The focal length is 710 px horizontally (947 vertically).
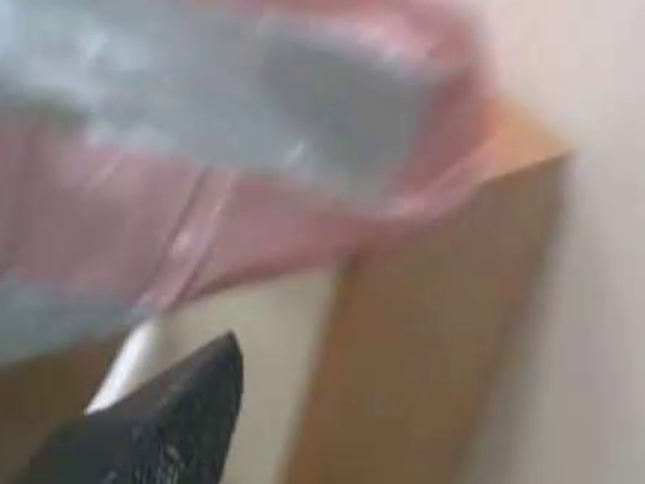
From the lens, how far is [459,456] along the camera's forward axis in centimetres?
68.9

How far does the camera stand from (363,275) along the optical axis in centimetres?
37.0

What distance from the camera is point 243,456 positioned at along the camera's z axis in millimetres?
434

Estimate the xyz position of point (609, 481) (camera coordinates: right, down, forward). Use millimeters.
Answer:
(271, 171, 624)

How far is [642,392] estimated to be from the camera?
0.60m

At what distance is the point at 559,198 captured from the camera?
614mm

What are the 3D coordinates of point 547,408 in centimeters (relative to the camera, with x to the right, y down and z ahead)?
(21.7, 12.1, 65.4)

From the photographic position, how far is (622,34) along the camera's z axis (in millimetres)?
575

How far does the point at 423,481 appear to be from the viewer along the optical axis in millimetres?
616

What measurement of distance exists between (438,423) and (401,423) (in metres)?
0.08

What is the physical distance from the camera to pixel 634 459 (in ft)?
1.99

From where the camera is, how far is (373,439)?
0.48 meters

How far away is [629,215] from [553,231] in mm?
72

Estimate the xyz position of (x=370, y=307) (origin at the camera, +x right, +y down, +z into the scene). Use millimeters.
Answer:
(27, 27, 389)

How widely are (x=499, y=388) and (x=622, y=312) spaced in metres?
0.14
